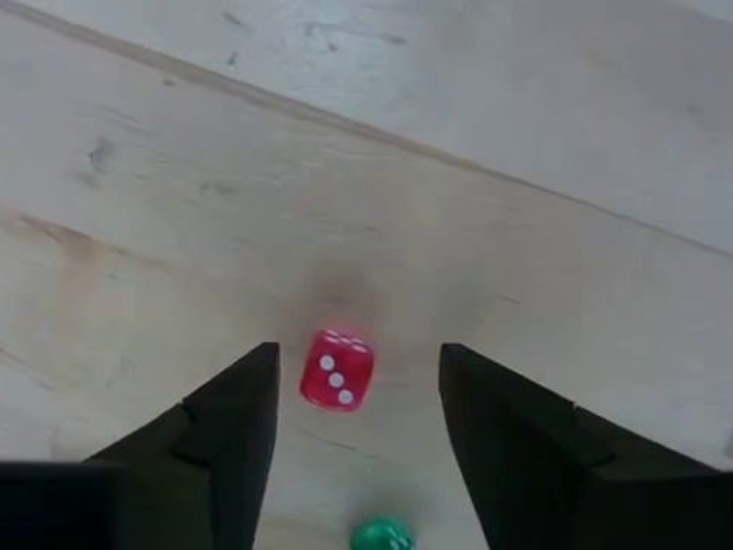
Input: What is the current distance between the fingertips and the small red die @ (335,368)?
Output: 9mm.
